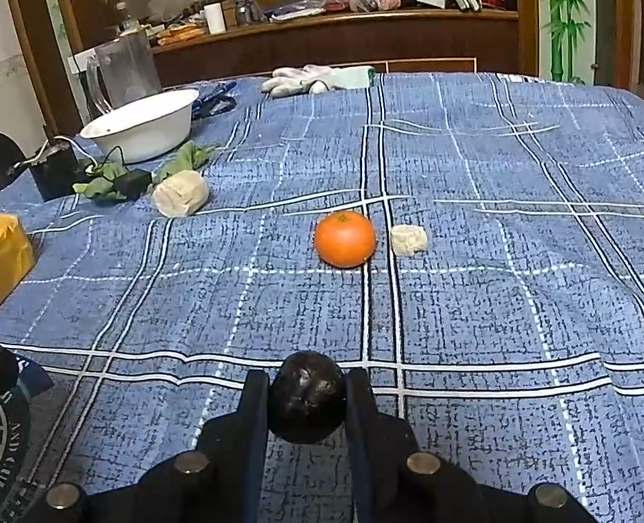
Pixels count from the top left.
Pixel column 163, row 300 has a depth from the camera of 24.6 cm.
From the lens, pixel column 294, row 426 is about 10.7 cm away.
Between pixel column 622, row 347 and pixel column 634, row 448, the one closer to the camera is pixel column 634, row 448.
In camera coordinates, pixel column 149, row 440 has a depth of 16.6 cm.
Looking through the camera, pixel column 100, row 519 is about 5.9 cm away.
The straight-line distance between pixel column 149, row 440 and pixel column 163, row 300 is 10.0 cm.
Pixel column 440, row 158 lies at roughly 35.9 cm from the camera.
